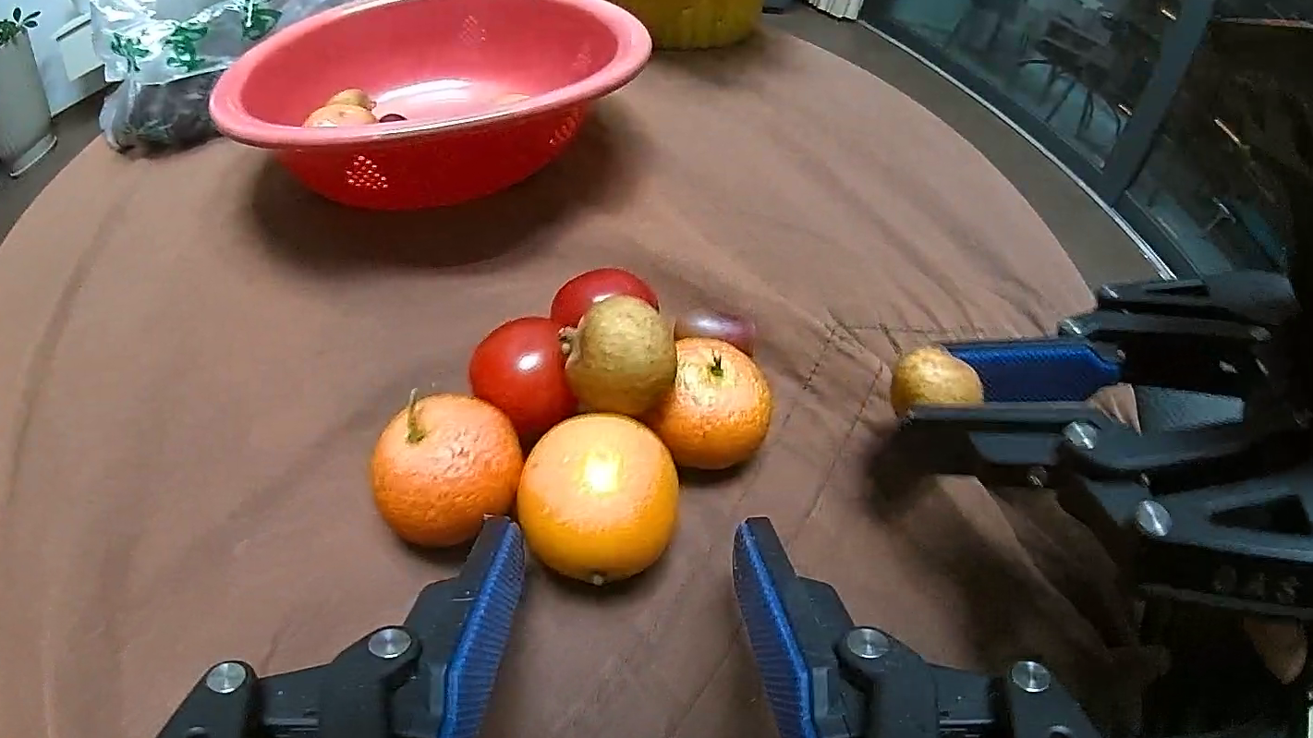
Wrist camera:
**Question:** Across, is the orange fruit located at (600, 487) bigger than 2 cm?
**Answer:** Yep

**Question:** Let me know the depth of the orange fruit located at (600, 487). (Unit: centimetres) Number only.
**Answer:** 11.9

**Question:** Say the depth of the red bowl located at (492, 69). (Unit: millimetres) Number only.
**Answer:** 280

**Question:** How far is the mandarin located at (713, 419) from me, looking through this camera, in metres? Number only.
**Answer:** 0.143

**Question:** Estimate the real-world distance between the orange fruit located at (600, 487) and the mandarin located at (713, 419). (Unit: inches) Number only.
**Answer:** 1.5

